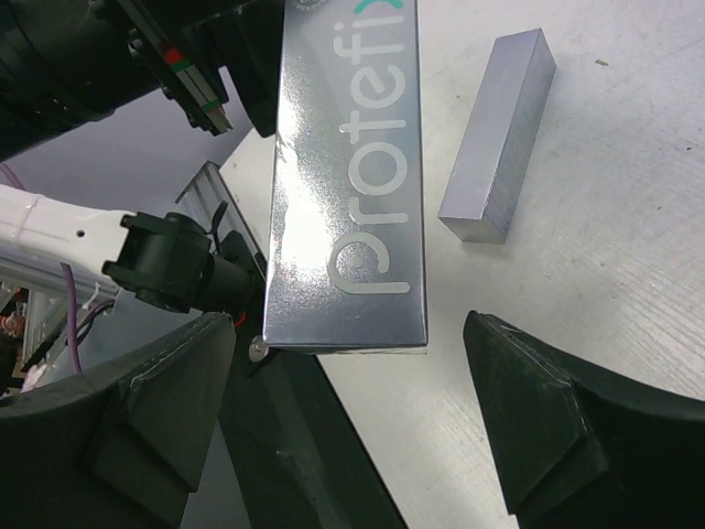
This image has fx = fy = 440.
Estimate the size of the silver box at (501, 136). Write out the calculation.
Real size ~ 17.4 cm
Endpoints: (467, 240), (536, 30)
Apparent size = sqrt((536 - 467)**2 + (240 - 30)**2) = 221 px
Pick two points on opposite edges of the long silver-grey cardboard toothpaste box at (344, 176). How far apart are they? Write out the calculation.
Real size ~ 4.2 cm
Endpoints: (274, 176), (421, 176)
Apparent size = 421 - 274 = 147 px
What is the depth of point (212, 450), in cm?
45.0
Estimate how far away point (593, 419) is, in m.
0.07
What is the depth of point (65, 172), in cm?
61.6
